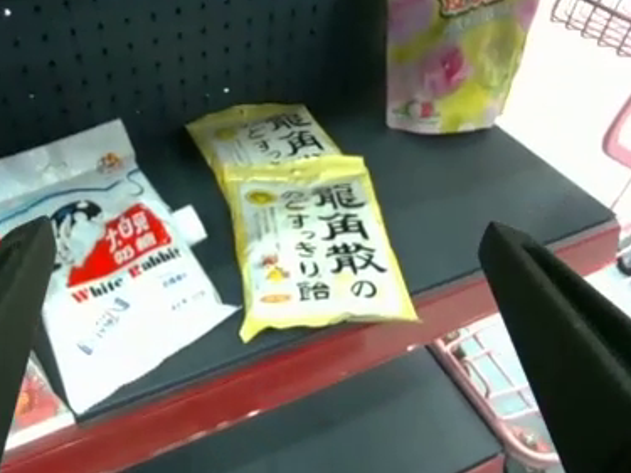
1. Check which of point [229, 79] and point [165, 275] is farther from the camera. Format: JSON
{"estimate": "point [229, 79]"}
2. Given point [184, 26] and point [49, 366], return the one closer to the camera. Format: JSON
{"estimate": "point [49, 366]"}
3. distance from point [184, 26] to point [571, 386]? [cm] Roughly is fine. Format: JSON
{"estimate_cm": 50}
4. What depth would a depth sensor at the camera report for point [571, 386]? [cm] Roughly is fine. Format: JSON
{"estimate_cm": 10}
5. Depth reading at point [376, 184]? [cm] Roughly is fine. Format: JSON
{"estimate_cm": 56}
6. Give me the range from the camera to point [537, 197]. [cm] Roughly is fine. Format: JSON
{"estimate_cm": 57}
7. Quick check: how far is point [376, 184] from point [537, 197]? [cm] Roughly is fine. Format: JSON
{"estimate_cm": 15}
